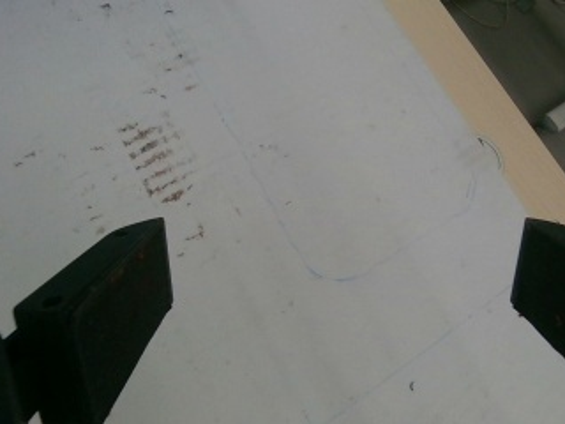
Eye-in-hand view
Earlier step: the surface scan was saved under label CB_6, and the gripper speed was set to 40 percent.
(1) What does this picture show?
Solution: It shows a white, marked work surface with no objects on it, seen between two dark gripper fingers.
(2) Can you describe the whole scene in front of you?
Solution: Your two dark gripper fingers reach in from the left and right over a white surface with brown smudges and faint blue pen lines. A light wood-coloured strip runs along the surface's edge at the upper right. Beyond it is a darker area with what looks like a cable and part of a pale object.
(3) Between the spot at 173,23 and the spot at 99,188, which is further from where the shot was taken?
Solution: spot at 173,23
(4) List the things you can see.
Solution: Gripper fingers, white surface, brown smudges, blue lines, wood-coloured strip, cable, pale object
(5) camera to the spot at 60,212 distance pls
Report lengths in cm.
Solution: 27.6
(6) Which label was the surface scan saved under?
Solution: CB_6
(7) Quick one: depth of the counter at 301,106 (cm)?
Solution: 32.9
